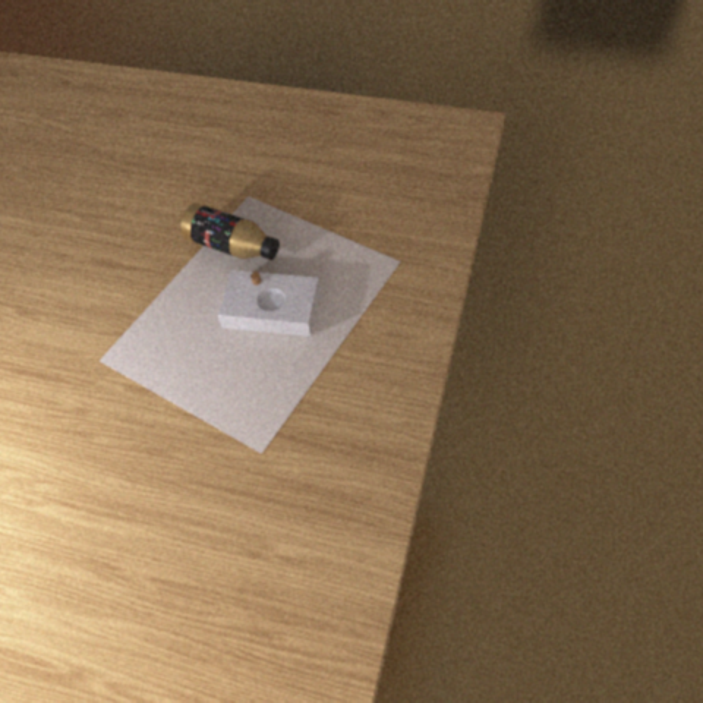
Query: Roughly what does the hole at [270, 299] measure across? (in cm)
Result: about 4 cm
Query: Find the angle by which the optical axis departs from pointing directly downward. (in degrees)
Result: about 33°
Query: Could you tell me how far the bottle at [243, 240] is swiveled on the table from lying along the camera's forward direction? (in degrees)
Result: about 59°
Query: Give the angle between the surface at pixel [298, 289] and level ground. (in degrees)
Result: about 0°
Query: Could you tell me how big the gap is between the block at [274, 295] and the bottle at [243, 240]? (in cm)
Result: about 3 cm
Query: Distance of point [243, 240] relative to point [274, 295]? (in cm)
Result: about 9 cm
